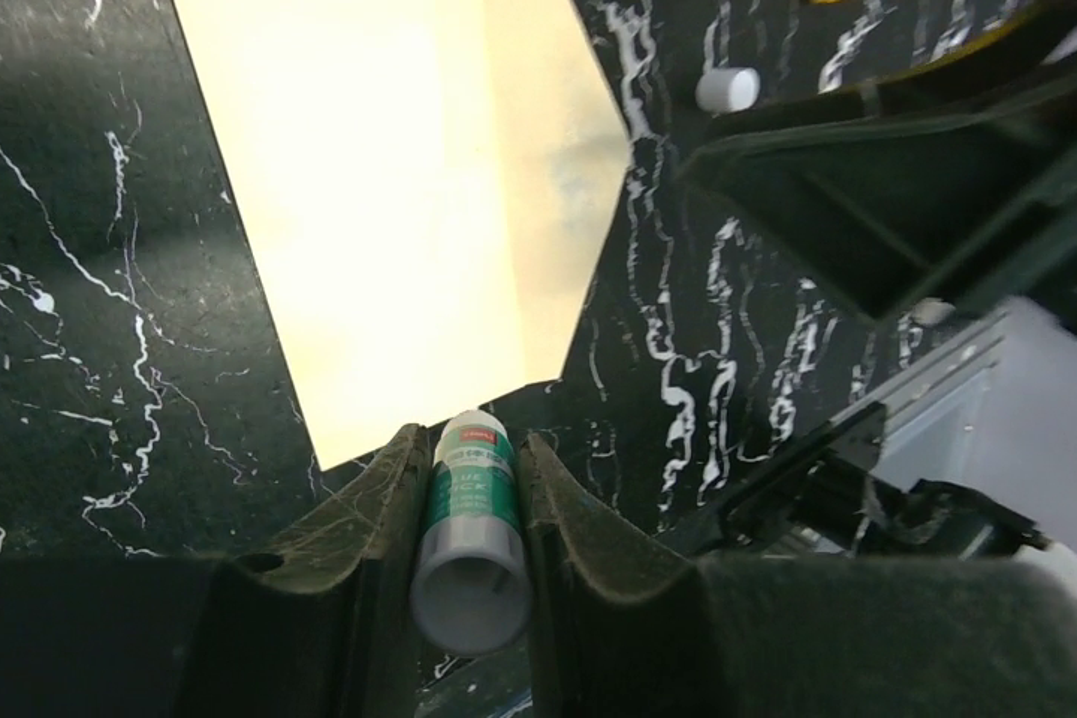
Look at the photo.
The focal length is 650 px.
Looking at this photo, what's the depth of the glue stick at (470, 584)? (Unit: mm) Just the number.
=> 102
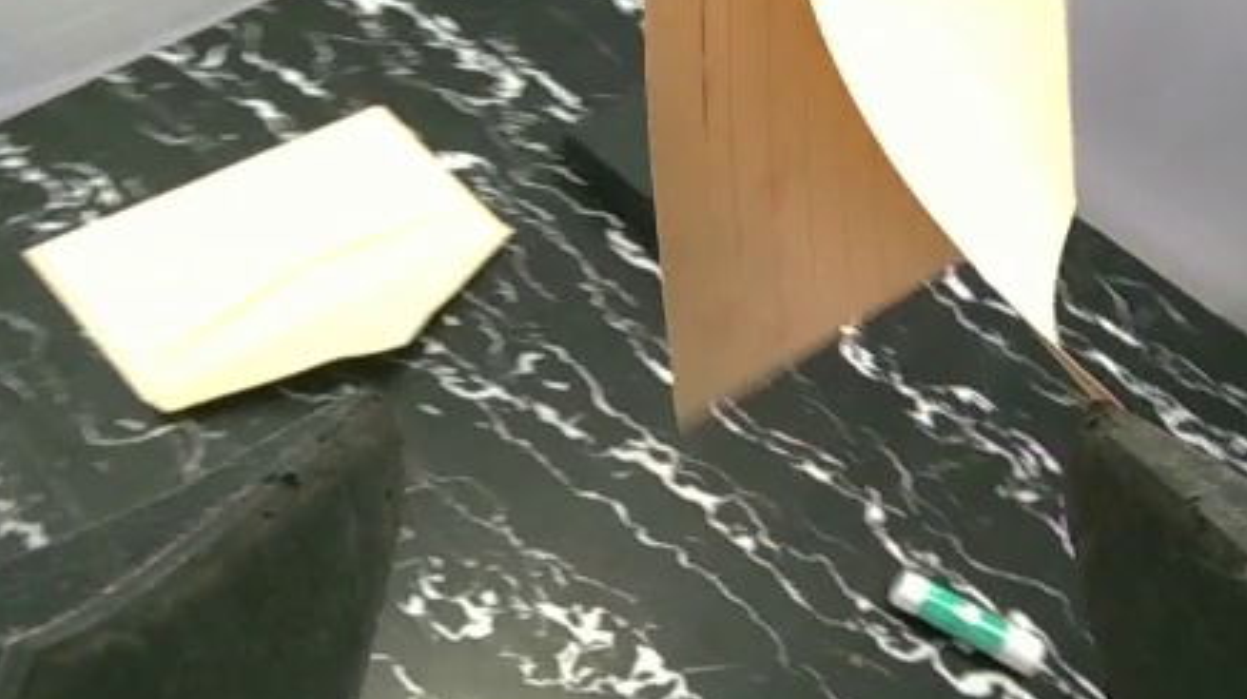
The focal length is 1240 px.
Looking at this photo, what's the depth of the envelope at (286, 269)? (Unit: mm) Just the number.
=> 665
